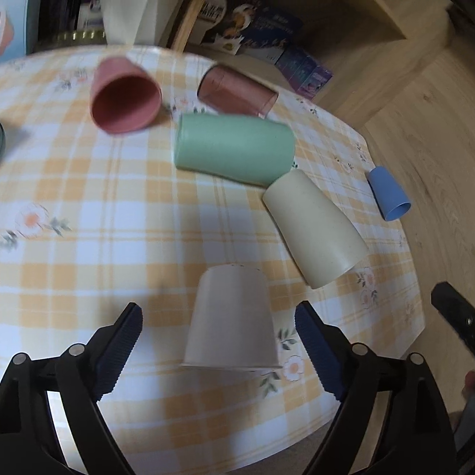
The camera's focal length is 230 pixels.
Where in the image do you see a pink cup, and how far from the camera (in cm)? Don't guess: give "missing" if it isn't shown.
(124, 101), 20.9 centimeters
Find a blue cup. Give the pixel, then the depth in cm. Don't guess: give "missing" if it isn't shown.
(389, 194), 34.5 centimeters
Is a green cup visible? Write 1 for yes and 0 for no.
1
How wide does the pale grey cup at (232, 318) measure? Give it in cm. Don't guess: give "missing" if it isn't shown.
5.1 centimeters.
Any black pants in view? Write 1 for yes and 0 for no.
0
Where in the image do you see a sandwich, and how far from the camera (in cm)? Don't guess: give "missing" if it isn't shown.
missing
